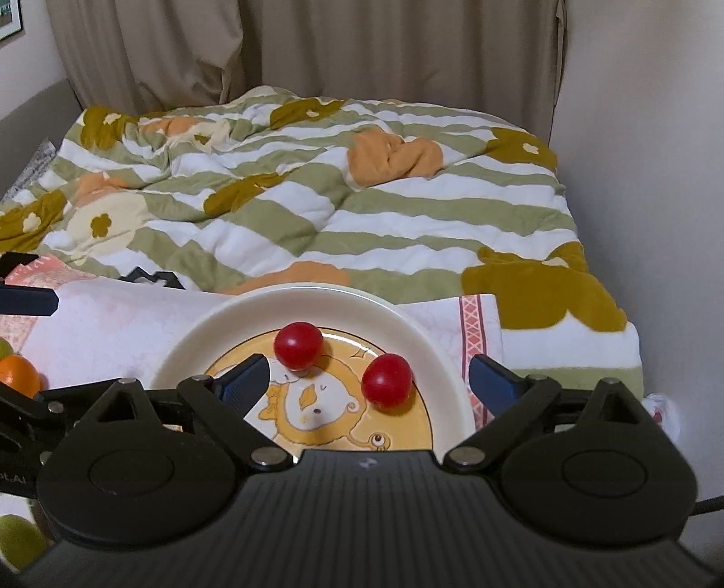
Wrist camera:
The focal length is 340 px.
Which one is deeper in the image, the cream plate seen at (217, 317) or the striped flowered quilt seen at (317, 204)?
striped flowered quilt
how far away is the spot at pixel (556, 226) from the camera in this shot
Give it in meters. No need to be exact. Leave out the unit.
0.55
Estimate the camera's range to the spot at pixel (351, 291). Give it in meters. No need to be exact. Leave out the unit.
0.22
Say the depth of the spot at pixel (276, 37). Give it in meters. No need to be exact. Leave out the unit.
0.96
